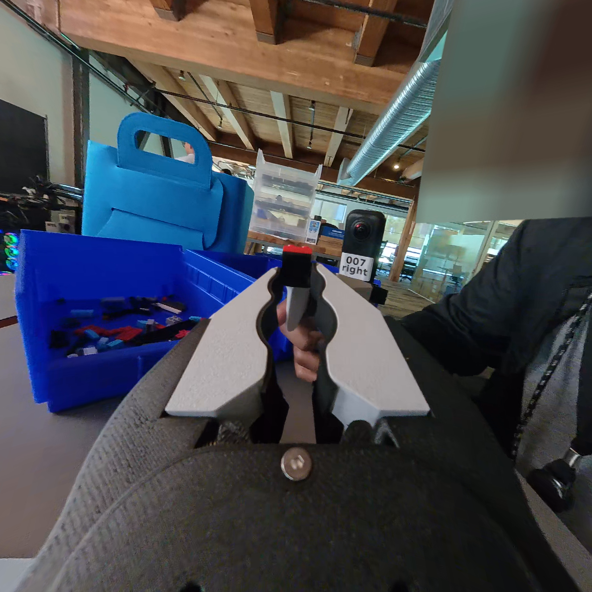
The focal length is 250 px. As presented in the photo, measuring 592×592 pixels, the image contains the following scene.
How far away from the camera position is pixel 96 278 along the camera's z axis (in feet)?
1.318

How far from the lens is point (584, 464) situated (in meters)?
0.206

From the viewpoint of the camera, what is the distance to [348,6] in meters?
2.087

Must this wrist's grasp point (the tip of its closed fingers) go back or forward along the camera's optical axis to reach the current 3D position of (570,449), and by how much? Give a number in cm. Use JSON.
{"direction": "forward", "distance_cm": 6.5}

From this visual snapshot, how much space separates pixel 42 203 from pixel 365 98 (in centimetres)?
394.4

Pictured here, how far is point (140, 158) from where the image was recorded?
48.4 cm

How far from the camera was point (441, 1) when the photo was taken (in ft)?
5.276

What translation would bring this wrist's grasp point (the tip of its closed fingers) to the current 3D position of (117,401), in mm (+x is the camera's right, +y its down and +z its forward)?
(-160, 111, 70)

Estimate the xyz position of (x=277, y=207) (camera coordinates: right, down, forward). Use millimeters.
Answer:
(-128, -610, 1702)

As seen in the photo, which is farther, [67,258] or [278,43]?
[278,43]

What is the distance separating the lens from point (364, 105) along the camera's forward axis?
3358mm

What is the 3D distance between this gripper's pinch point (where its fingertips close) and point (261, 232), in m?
1.645

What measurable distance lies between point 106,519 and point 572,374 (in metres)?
0.355

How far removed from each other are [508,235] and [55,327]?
5836 millimetres

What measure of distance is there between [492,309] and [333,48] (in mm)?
4168

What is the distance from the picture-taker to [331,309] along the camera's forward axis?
10.0cm

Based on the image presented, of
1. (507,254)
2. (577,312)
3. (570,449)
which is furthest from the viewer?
(507,254)

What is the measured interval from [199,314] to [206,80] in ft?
17.667

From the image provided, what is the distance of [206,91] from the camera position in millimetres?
4871

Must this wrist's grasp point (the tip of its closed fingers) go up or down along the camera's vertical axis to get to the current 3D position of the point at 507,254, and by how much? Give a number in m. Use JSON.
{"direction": "up", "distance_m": 0.040}

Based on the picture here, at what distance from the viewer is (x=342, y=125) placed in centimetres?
476.3

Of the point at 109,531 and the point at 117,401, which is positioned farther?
the point at 117,401

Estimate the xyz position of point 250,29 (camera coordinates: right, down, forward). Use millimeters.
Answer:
(-568, -3307, 3082)

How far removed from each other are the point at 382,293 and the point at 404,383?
16.8 centimetres

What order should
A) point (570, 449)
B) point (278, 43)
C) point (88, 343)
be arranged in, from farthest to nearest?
point (278, 43) > point (88, 343) > point (570, 449)

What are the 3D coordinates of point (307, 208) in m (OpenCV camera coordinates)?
(0.081, -0.594, 1.694)

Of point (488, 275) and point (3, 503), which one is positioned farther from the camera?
point (488, 275)
